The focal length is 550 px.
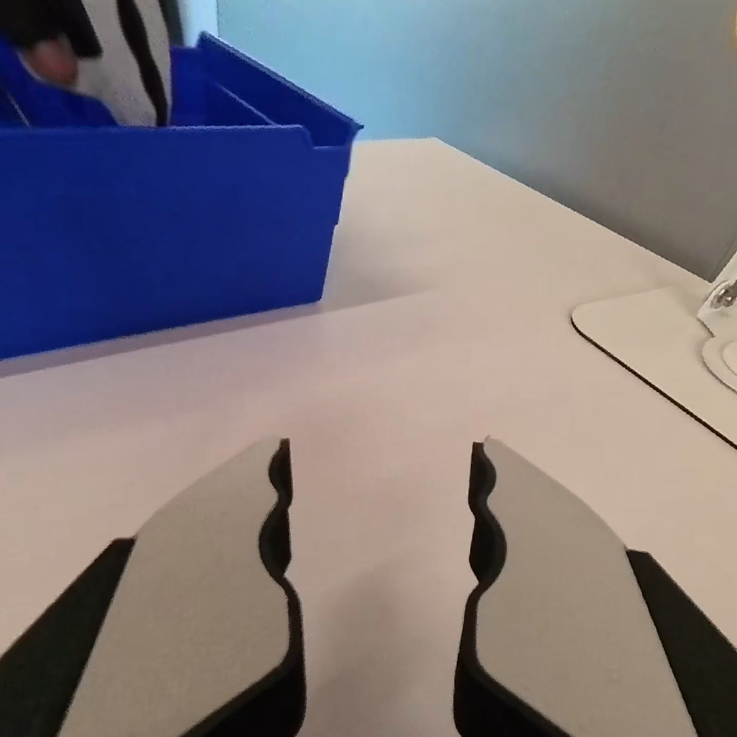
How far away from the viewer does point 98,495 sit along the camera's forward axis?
21.4 centimetres

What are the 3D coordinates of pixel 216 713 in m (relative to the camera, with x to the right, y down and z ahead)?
(-0.018, 0.041, 0.058)

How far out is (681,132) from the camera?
50.2 centimetres

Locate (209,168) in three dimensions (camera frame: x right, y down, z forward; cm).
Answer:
(-7.1, -8.6, 27.1)

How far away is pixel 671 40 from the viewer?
19.78 inches

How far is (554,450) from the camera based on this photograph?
27.1 centimetres

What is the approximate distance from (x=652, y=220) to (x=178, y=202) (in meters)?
0.438

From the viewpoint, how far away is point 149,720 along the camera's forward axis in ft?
0.187

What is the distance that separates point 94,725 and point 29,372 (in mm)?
253

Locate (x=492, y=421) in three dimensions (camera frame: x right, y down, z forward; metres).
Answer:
(0.065, 0.030, 0.284)

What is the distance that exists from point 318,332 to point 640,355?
0.204 m

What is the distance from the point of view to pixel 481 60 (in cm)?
67.0

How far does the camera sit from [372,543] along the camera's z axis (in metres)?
0.209

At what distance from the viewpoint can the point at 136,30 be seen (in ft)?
1.091

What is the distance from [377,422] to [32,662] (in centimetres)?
21.4

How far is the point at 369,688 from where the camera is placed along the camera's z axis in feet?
0.527
